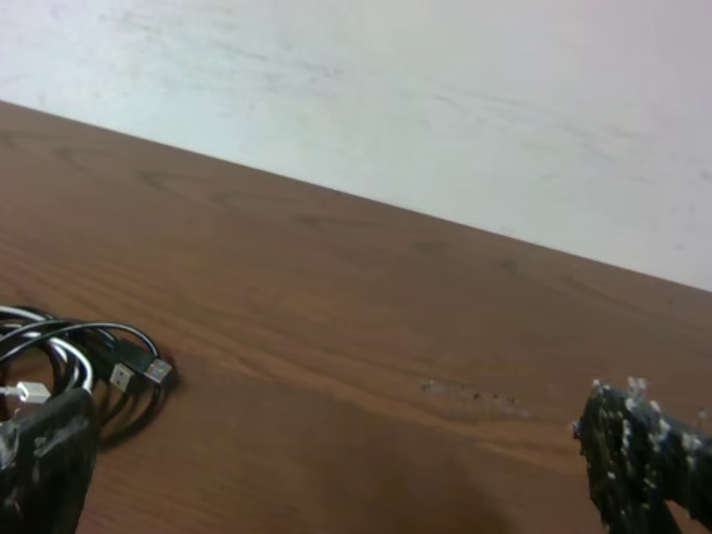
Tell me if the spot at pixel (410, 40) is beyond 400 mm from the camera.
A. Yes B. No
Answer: A. Yes
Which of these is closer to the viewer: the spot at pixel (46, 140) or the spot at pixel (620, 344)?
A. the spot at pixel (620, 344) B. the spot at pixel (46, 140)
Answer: A. the spot at pixel (620, 344)
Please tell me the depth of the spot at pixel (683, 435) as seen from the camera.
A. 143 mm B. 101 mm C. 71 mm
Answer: C. 71 mm
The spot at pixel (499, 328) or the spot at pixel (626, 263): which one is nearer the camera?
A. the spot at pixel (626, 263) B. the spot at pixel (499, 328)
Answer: B. the spot at pixel (499, 328)
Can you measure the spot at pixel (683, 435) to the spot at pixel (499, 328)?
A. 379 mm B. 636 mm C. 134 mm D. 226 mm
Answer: A. 379 mm
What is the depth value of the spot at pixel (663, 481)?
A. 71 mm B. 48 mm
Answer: A. 71 mm
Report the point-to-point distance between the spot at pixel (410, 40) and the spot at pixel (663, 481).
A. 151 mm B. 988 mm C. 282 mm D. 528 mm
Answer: D. 528 mm
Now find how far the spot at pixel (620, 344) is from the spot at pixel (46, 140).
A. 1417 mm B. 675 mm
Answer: B. 675 mm
